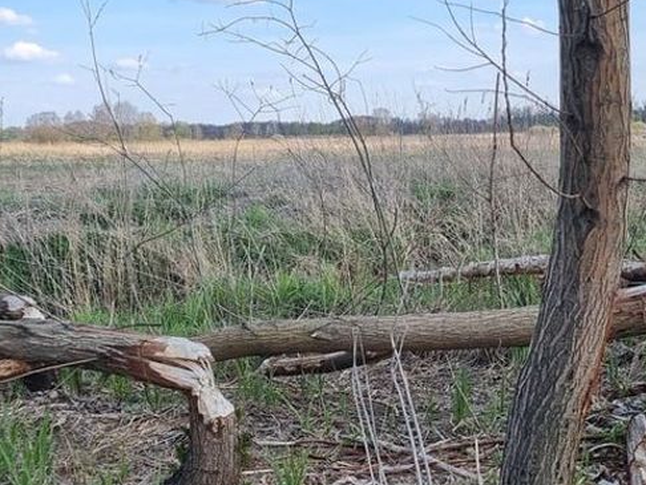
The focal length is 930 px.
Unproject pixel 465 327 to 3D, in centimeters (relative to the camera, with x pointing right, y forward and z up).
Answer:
(60, 381, -35)

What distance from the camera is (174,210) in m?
8.65

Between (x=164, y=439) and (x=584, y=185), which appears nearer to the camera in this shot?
(x=584, y=185)

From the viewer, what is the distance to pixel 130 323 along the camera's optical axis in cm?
526

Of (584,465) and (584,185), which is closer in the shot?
(584,185)

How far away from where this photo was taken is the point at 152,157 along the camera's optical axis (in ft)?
40.1

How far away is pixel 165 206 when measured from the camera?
8.52 metres

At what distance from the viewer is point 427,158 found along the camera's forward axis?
32.5ft

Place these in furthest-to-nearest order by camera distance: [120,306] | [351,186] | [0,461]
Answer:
[351,186]
[120,306]
[0,461]

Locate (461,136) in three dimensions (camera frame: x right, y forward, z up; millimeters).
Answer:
(1412, 9495, 1058)

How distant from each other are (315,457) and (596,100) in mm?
1917

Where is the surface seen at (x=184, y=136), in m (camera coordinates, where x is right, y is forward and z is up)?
(-1.12, 7.80, 0.84)

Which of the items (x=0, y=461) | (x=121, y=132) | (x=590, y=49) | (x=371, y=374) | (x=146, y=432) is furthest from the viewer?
(x=121, y=132)

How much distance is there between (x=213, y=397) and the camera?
305 centimetres

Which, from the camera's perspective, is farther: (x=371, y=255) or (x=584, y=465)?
(x=371, y=255)

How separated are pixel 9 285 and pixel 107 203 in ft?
5.92

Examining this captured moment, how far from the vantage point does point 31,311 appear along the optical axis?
381 centimetres

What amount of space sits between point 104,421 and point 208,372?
0.82m

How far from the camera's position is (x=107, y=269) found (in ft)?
21.0

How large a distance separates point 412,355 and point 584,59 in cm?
262

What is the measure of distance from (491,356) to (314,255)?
8.43ft

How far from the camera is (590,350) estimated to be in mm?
1982

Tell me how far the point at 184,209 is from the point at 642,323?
4819 millimetres
